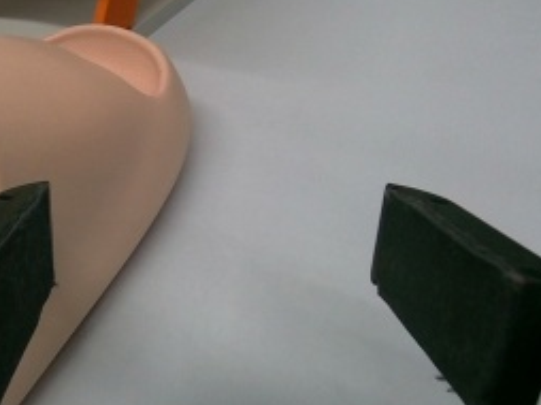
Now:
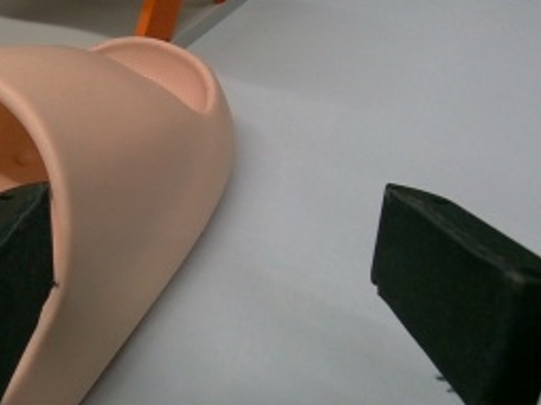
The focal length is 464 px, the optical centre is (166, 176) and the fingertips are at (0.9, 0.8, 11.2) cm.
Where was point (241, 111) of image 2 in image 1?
[199, 93]
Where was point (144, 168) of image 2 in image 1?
[87, 153]
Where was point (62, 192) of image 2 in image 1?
out of view
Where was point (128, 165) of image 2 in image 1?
[69, 150]
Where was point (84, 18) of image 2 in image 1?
[48, 10]
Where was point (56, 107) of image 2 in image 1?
out of view
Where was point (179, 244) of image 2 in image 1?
[133, 227]
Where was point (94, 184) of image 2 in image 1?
[30, 171]
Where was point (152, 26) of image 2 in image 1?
[110, 14]
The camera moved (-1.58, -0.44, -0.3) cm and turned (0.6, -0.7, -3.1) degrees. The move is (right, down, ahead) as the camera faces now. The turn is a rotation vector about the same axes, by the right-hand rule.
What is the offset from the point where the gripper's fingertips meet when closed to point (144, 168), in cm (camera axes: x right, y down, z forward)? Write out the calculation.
Same point in image 1: (87, 153)
Lens distortion: small
Corrected for the turn = (87, 153) rotated by (-0.6, 0.7, 3.1) degrees = (94, 154)
Disparity in x = 94 - 144 = -50 px
Pixels from centre = 94 - 166 = -72 px
Depth = (focal length · move right - pixels from centre · move ahead) / disparity = (464 · (-1.58) - (-72) · (-0.3)) / (-50) = (-733.12 - 21.6) / (-50) = -754.72 / (-50) = 15.1 cm
Right of the camera = (x - centre x) · depth / focal length = (144 - 166) · 15.1 / 464 = -0.7 cm
Down from the camera = (y - centre y) · depth / focal length = (168 - 176) · 15.1 / 464 = -0.3 cm
Offset = (right, down, depth) - fingertips = (-0.7, -0.3, 15.1) - (0.9, 0.8, 11.2) = (-1.6, -1.1, 3.9) cm
Between the fingers? no
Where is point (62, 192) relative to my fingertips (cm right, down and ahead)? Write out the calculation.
Same point in image 1: out of view, so can't triangulate
Depth by eye ≈ 12.0 cm
Right of the camera = (x - centre x) · depth / focal length = (62 - 166) · 12.0 / 464 = -2.7 cm
Down from the camera = (y - centre y) · depth / focal length = (192 - 176) · 12.0 / 464 = 0.4 cm
Offset = (right, down, depth) - fingertips = (-2.7, 0.4, 12.0) - (0.9, 0.8, 11.2) = (-3.6, -0.4, 0.8) cm
Between the fingers? maybe
